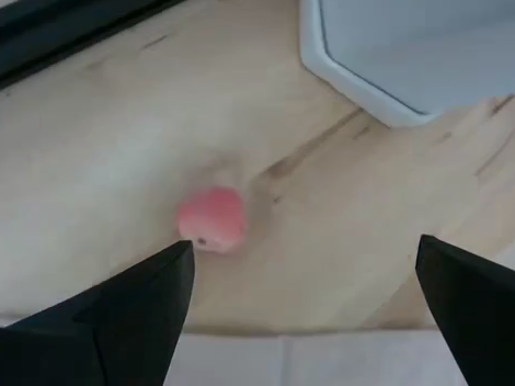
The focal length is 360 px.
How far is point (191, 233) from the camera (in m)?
0.162
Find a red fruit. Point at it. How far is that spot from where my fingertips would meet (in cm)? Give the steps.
Where the fingertips would meet: at (304, 253), depth ≈ 11.0 cm
Red fruit: at (213, 223), depth ≈ 15.8 cm
Forward = object depth - fingertip depth = 15.8 - 11.0 = 4.8 cm
Right of the fingertips ≈ -3.6 cm
Down from the fingertips ≈ -0.5 cm
Distance = √(forward² + right² + down²) = √(4.8² + (-3.6)² + (-0.5)²) = 6.0 cm
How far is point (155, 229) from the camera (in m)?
0.175
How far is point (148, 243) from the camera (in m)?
0.174
